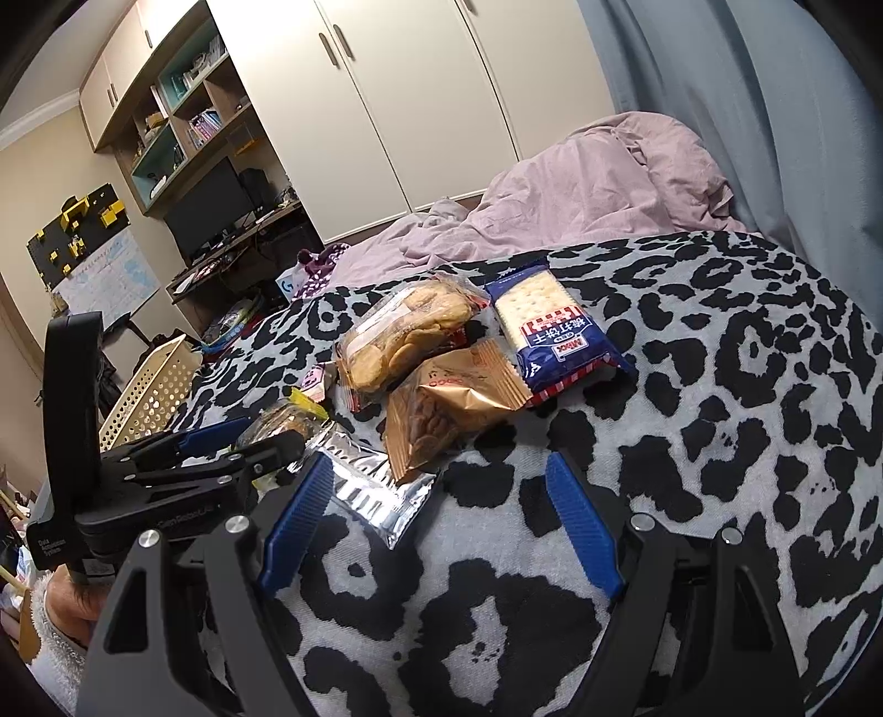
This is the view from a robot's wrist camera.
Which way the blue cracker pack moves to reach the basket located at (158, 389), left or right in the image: left.
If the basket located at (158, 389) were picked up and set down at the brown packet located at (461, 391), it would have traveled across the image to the right.
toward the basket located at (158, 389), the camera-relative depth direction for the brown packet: farther
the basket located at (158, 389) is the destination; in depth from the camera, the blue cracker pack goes farther
